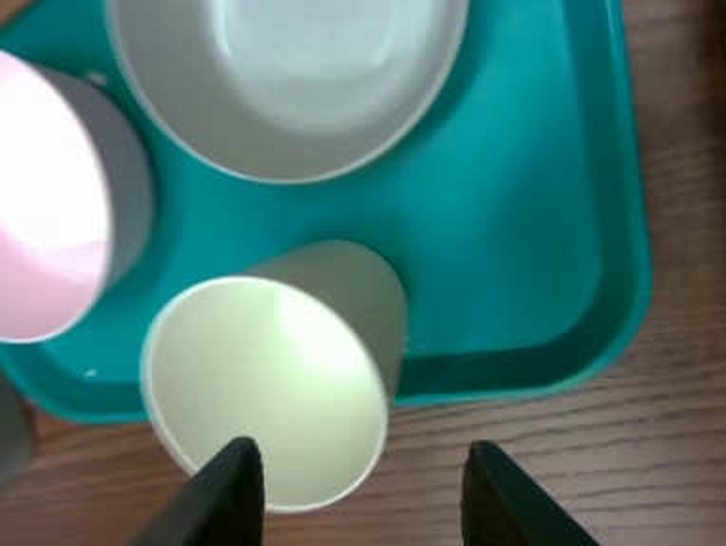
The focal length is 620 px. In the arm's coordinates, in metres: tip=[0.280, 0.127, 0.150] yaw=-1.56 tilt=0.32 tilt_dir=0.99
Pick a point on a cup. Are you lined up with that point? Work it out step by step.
Cup: pixel (278, 341)
Spot straight below the gripper: (467, 240)
Error right in the image ≈ -0.063 m
Error up in the image ≈ -0.033 m
Image right, in the arm's axes = (cos(yaw), sin(yaw)) = (cos(-1.56), sin(-1.56)) = (0.011, -1.000)
Image up, in the arm's axes = (-sin(yaw), cos(yaw)) = (1.000, 0.011)
Move = error right * image right + error up * image up = -0.063 * (0.011, -1.000) + (-0.033) * (1.000, 0.011) = (-0.034, 0.063) m
New position = tip + move = (0.280, 0.127) + (-0.034, 0.063) = (0.246, 0.190) m
Distance to move = sqrt((-0.034)^2 + 0.063^2) = 0.072 m
Lined up (within 0.02 m)? 0.072 >= 0.02, so no
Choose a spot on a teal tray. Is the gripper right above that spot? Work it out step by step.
Teal tray: pixel (498, 208)
Spot straight below the gripper: (467, 240)
Error right in the image ≈ 0.011 m
Error up in the image ≈ 0.014 m
Image right, in the arm's axes = (cos(yaw), sin(yaw)) = (cos(-1.56), sin(-1.56)) = (0.011, -1.000)
Image up, in the arm's axes = (-sin(yaw), cos(yaw)) = (1.000, 0.011)
Move = error right * image right + error up * image up = 0.011 * (0.011, -1.000) + 0.014 * (1.000, 0.011) = (0.014, -0.011) m
New position = tip + move = (0.280, 0.127) + (0.014, -0.011) = (0.294, 0.116) m
Distance to move = sqrt(0.014^2 + (-0.011)^2) = 0.018 m
Lined up (within 0.02 m)? 0.018 < 0.02, so yes
